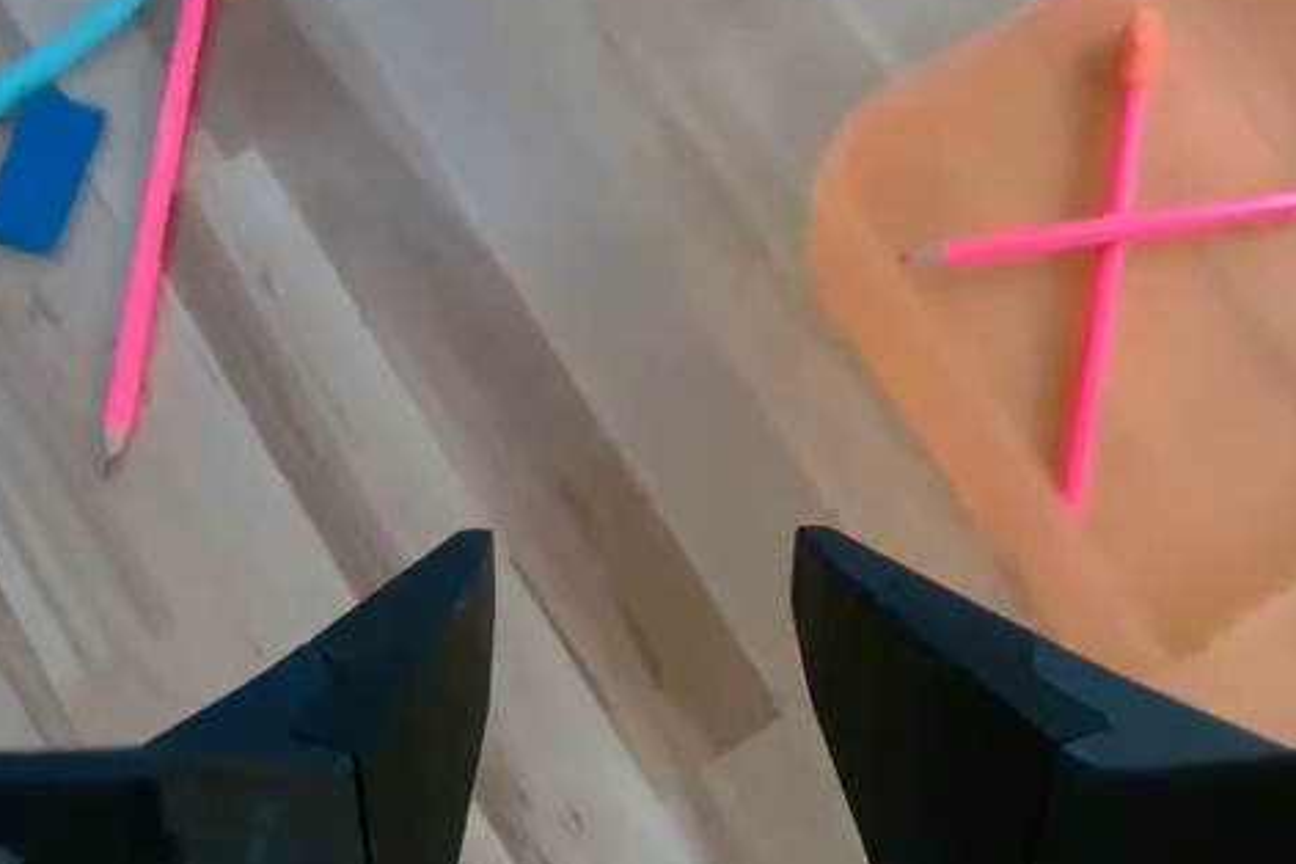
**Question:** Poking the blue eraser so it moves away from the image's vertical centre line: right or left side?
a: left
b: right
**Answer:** b: right

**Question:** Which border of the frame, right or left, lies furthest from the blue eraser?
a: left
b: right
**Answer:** b: right

